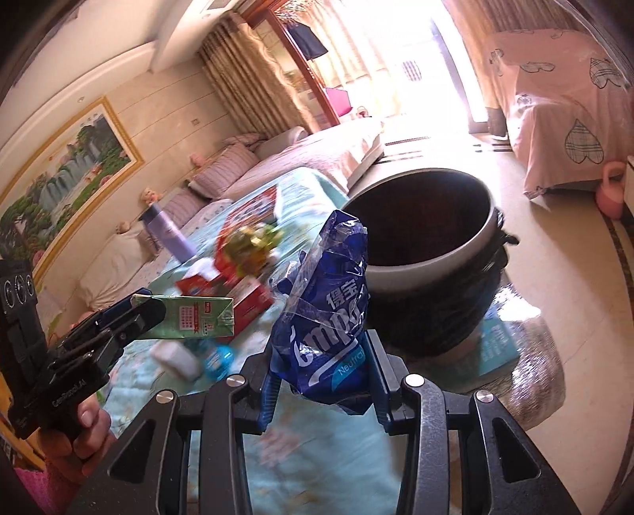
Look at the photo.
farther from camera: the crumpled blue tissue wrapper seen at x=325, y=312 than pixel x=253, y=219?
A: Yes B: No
B: No
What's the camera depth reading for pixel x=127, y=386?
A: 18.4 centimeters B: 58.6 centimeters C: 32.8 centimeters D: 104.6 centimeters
C: 32.8 centimeters
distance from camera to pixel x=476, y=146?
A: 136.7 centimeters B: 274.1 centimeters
A: 136.7 centimeters
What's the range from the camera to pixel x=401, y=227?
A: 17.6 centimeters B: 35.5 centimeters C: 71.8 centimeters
B: 35.5 centimeters
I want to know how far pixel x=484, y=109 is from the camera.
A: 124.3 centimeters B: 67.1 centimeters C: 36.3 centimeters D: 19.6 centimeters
A: 124.3 centimeters
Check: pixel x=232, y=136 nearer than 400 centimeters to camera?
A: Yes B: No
A: Yes
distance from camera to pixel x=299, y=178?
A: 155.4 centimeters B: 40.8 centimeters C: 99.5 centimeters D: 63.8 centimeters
D: 63.8 centimeters
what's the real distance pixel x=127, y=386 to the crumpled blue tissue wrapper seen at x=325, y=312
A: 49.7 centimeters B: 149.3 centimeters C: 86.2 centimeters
A: 49.7 centimeters
